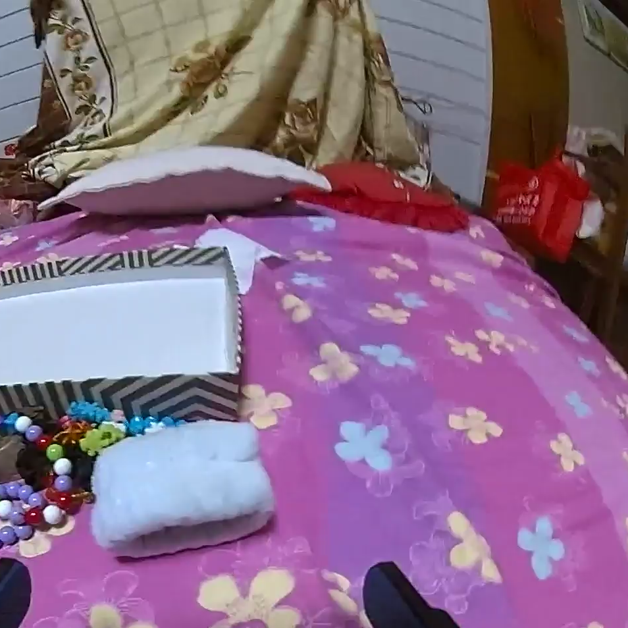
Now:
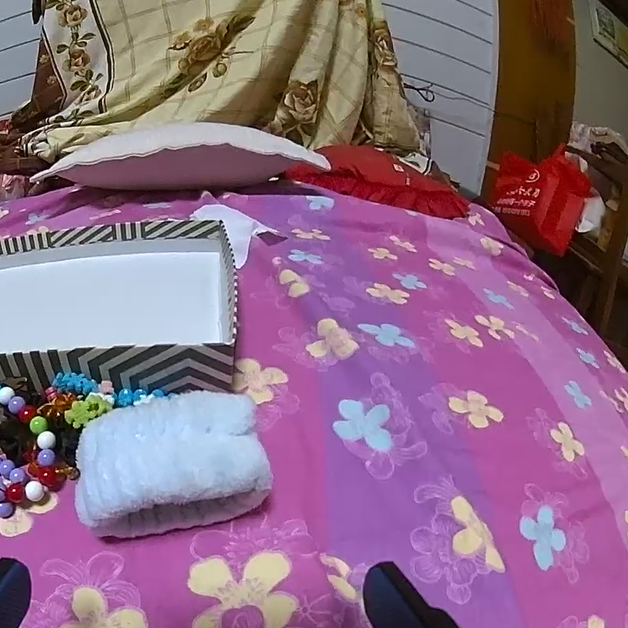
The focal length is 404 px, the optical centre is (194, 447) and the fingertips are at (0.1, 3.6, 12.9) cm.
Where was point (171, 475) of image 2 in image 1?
[180, 499]
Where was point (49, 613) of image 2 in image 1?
out of view
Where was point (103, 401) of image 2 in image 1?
[115, 430]
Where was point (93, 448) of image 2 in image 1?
[106, 474]
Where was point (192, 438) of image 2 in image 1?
[199, 465]
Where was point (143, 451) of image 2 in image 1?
[154, 477]
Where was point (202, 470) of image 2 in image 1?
[209, 494]
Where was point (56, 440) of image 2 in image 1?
[72, 467]
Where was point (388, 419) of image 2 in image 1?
[387, 439]
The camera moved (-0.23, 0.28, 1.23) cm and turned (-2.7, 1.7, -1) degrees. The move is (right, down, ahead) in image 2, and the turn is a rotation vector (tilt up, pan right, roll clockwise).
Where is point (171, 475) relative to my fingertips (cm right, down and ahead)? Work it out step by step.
In image 1: (180, 499)
Lens distortion: small
Corrected for the turn = (180, 499) rotated by (2.7, -1.7, 1) degrees = (167, 479)
Shift in x = 167 − 171 = -4 px, too small to triangulate
Estimated depth ≈ 14.4 cm
Right of the camera = (x − centre x) × depth ÷ focal length = (171 − 194) × 14.4 ÷ 404 = -0.8 cm
Down from the camera = (y − centre y) × depth ÷ focal length = (475 − 447) × 14.4 ÷ 404 = 1.0 cm
From the fingertips = (right, down, depth) − fingertips = (-0.8, 1.0, 14.4) − (0.1, 3.6, 12.9) = (-0.9, -2.6, 1.5) cm
If I closed now, would that point be between the fingertips? no
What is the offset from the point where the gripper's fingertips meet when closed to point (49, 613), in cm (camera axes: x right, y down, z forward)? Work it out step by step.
In image 1: out of view, so can't triangulate
Estimated depth ≈ 15.3 cm
Right of the camera ≈ -6.1 cm
Down from the camera ≈ 7.1 cm
From the fingertips = (right, down, depth) − fingertips = (-6.1, 7.1, 15.3) − (0.1, 3.6, 12.9) = (-6.2, 3.5, 2.4) cm
If I closed now, would that point be between the fingertips? no
